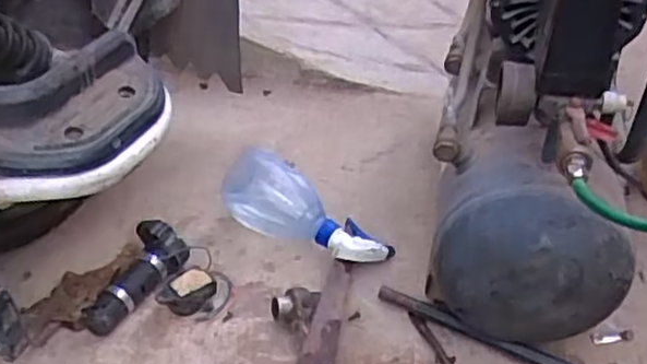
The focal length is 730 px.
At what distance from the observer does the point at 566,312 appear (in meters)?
0.650

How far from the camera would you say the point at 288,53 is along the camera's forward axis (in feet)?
3.616

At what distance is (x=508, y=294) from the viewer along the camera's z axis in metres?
0.641

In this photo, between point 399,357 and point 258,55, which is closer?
point 399,357

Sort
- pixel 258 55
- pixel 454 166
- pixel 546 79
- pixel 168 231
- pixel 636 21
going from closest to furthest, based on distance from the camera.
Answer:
pixel 546 79
pixel 636 21
pixel 454 166
pixel 168 231
pixel 258 55

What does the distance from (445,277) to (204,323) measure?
0.837 feet

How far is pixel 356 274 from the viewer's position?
2.571 ft

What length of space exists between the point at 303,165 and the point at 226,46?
17.9cm

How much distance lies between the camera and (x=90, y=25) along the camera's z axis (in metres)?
0.738

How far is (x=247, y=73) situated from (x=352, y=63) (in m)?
0.163

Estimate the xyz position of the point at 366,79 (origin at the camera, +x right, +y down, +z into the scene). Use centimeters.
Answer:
(6.4, -15.4, 111.6)

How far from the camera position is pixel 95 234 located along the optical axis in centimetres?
85.1

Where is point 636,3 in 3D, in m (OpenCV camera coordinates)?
(0.256, -0.145, 0.611)

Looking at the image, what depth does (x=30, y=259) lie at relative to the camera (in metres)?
0.809

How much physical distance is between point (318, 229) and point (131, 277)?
206 millimetres

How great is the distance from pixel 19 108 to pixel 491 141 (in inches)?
16.56

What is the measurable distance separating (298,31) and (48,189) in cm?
62.6

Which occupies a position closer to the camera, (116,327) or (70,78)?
(70,78)

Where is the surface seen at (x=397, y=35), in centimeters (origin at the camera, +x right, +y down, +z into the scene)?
(12.1, -23.9, 121.6)

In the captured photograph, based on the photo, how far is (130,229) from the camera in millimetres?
860

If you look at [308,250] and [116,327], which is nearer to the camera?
[116,327]

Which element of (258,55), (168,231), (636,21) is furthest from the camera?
(258,55)

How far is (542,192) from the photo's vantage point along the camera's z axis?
60.9cm
